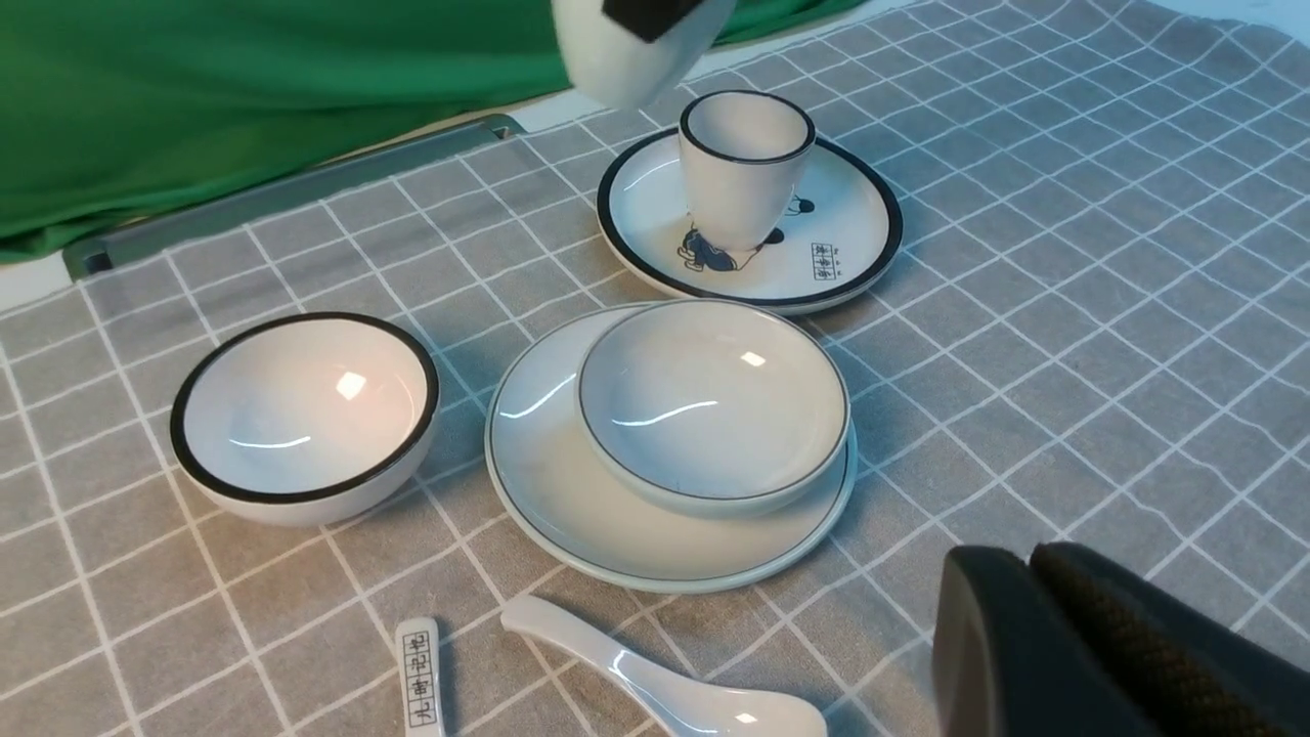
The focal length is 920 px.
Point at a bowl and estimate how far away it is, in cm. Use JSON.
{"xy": [302, 426], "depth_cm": 44.0}
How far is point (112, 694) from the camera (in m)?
0.374
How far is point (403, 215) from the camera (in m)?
0.586
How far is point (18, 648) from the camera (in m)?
0.385
